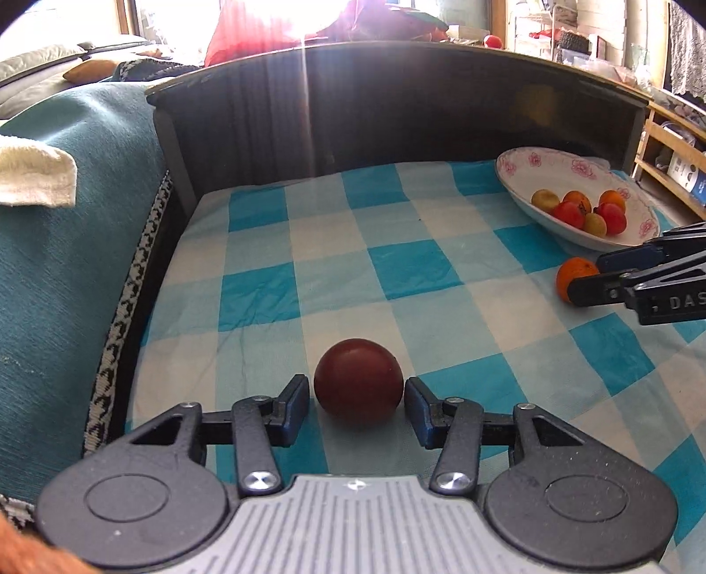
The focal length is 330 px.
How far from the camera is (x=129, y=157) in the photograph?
0.196m

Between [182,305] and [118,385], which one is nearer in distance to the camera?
[118,385]

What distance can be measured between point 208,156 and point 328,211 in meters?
0.135

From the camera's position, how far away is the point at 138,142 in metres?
0.210

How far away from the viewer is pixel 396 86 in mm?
250

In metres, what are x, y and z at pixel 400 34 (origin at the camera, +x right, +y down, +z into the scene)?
(0.049, -0.295, 0.263)

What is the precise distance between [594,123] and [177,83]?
479 millimetres

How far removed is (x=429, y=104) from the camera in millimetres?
268

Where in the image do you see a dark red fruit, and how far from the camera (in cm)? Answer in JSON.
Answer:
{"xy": [358, 382], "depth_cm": 12.4}

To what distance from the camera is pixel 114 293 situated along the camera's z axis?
169 mm

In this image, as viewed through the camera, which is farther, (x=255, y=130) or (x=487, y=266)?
(x=255, y=130)

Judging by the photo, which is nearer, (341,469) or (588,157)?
(341,469)

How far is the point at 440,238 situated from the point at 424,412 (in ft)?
0.574

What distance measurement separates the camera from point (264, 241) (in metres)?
0.253

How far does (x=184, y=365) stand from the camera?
0.573ft

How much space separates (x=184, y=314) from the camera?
20.3cm

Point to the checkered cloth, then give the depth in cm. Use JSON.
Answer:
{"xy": [423, 273], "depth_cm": 22.2}

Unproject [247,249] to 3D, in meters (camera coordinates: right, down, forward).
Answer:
(-0.085, -0.045, 0.248)

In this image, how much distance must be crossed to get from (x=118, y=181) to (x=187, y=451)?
213 millimetres
